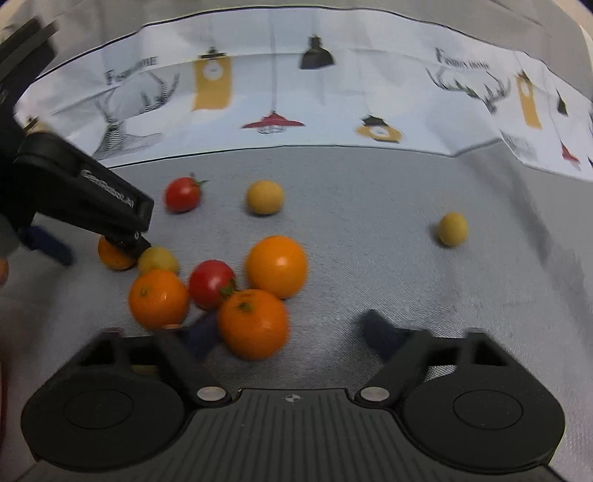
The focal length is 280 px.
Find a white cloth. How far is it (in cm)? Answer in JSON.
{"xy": [334, 111], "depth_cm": 35.3}
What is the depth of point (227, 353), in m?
0.143
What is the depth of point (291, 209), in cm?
22.2
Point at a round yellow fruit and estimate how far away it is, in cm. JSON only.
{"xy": [265, 197], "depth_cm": 20.9}
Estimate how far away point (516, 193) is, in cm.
22.1
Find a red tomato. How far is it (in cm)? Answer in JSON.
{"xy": [211, 284], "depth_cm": 15.3}
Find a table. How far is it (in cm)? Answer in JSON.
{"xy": [371, 223], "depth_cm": 20.9}
